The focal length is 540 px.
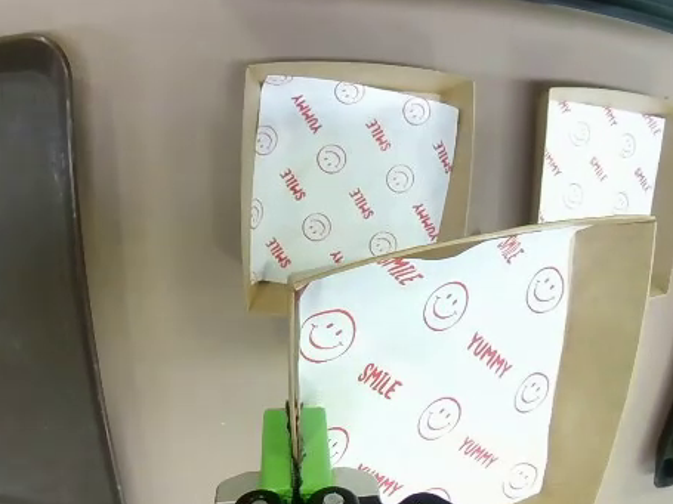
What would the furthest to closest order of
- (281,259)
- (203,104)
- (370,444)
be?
(281,259)
(203,104)
(370,444)

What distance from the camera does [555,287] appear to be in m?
0.191

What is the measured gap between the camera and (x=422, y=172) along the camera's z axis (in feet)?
1.090

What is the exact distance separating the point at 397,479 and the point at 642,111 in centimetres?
32.3

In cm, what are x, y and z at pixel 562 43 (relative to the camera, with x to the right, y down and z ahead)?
(15.6, -14.2, 32.6)

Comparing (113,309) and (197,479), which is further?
(197,479)

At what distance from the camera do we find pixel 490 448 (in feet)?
0.652

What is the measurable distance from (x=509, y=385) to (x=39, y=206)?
286mm

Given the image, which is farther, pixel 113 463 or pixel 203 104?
pixel 113 463

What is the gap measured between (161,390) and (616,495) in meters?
0.452

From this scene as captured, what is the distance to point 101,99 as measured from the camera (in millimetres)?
293

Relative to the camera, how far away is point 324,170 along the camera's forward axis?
324 millimetres

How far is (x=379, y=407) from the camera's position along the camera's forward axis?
16.8 cm

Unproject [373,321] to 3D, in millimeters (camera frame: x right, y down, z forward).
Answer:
(11, 20, 157)

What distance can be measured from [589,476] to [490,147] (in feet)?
0.701

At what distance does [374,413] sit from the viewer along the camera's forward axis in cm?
16.8

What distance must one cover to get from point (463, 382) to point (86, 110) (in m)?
0.261

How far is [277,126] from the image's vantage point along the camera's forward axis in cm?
31.0

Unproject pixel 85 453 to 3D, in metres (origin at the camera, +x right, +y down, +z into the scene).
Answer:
(-0.188, 0.151, 0.352)

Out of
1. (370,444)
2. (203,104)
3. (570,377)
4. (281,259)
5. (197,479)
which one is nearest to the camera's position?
(370,444)

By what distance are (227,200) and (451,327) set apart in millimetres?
191

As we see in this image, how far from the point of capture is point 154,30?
0.942ft

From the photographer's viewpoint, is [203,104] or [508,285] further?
[203,104]
